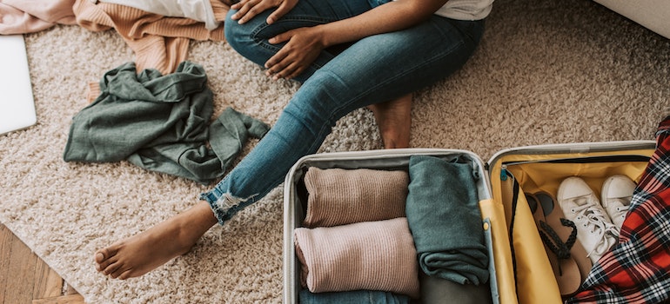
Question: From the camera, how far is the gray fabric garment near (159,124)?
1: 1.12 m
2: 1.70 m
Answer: 2

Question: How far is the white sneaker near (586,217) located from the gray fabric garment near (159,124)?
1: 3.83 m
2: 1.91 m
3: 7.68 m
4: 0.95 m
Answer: 4

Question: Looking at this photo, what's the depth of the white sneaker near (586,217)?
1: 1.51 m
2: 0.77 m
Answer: 1

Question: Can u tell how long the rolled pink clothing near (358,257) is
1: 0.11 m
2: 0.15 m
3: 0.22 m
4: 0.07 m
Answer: 3

